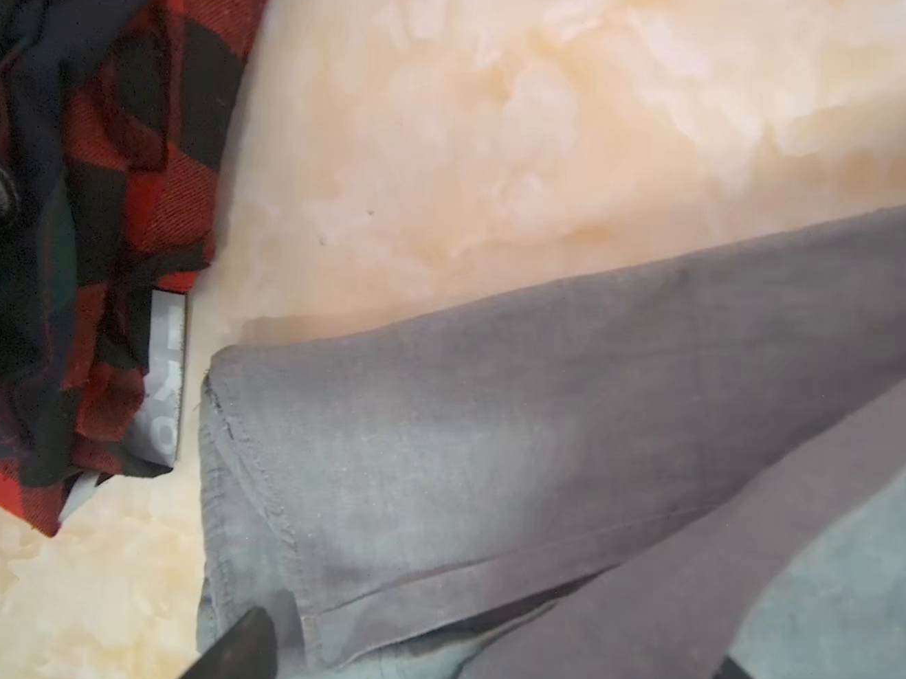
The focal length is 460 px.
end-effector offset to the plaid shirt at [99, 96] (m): left: 0.117, up: 0.096, forward: 0.115
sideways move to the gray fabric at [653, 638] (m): right: 0.042
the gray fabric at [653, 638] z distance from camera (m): 0.098
